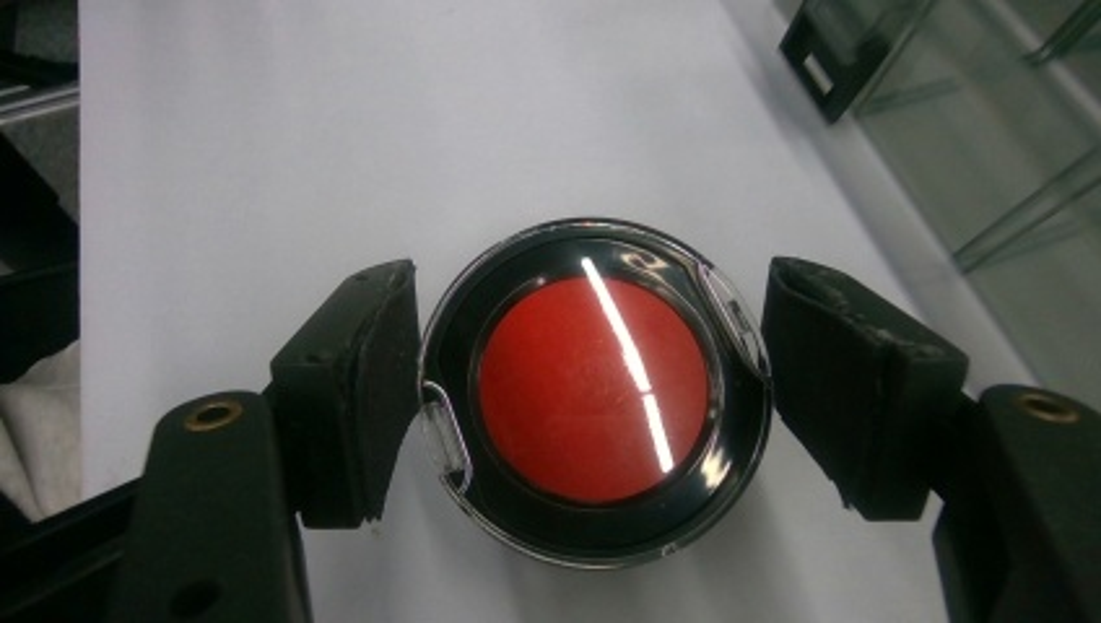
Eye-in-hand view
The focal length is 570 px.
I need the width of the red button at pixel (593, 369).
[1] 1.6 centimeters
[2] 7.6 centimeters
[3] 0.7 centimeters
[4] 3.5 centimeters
4
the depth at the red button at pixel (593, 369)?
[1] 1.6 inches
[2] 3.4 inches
2
